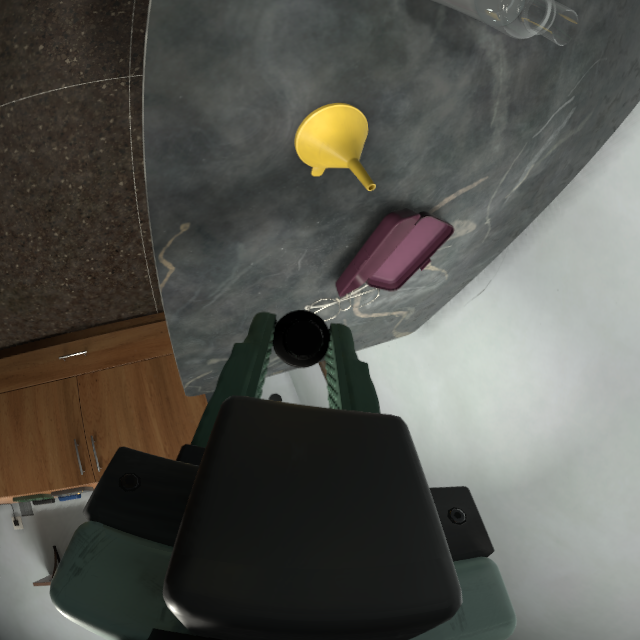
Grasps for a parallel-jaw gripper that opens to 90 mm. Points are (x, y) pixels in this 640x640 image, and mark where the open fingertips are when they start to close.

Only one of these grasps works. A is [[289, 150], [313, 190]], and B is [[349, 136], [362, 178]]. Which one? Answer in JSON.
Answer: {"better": "B", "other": "misses"}

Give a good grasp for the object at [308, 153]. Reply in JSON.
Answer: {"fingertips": [[324, 177], [378, 147]]}

